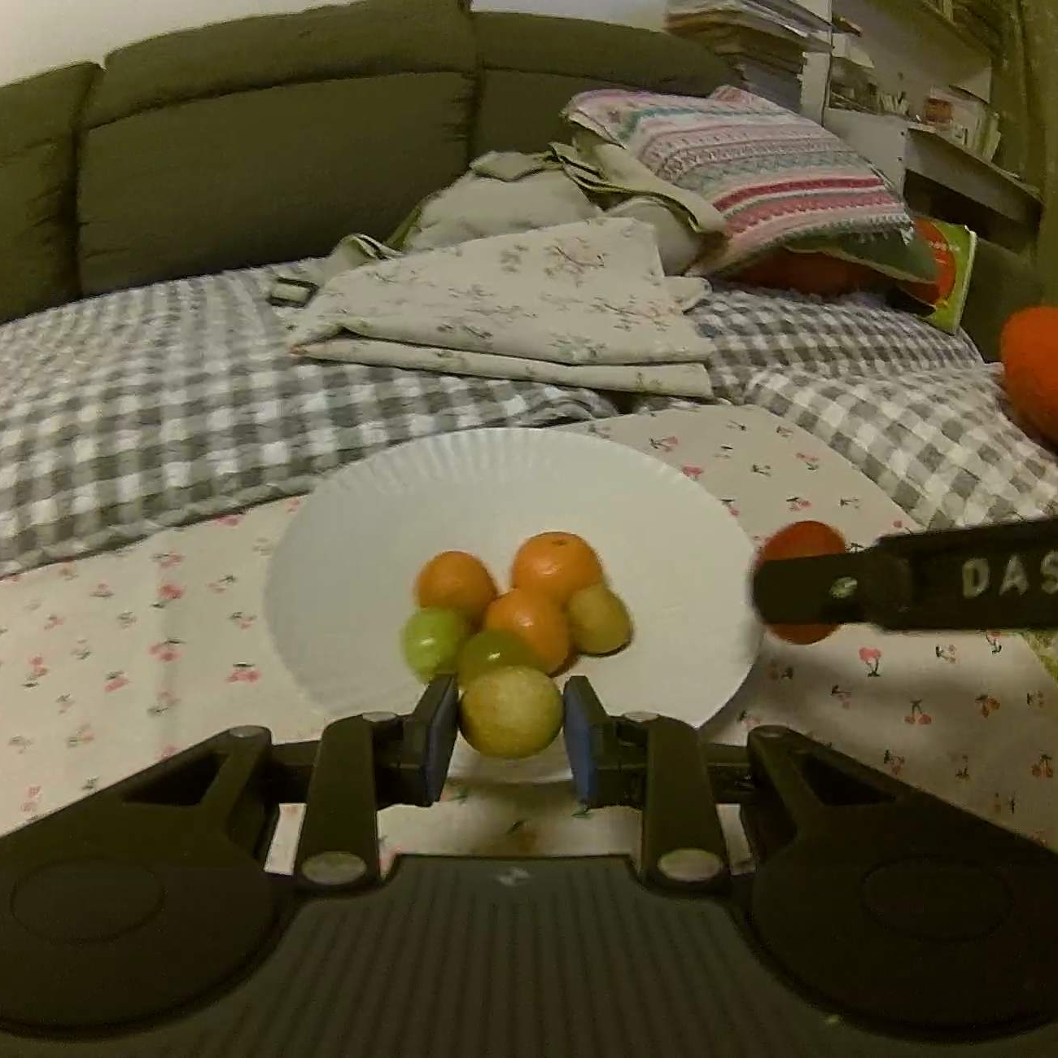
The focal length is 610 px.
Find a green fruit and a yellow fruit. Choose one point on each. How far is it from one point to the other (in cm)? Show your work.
Green fruit: at (435, 633), depth ≈ 21.9 cm
Yellow fruit: at (598, 615), depth ≈ 23.7 cm
Gap in the image plane ≈ 6.2 cm
Depth gap = 23.7 - 21.9 = 1.8 cm
Total distance = sqrt(gap in the image plane^2 + depth gap^2) = sqrt(6.2^2 + 1.8^2) = 6.5 cm
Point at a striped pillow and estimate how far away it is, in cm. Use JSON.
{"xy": [784, 181], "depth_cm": 49.4}
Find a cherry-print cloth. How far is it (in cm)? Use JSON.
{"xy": [19, 696], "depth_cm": 22.0}
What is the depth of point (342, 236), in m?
0.69
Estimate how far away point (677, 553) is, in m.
0.28
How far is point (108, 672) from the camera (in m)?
0.24
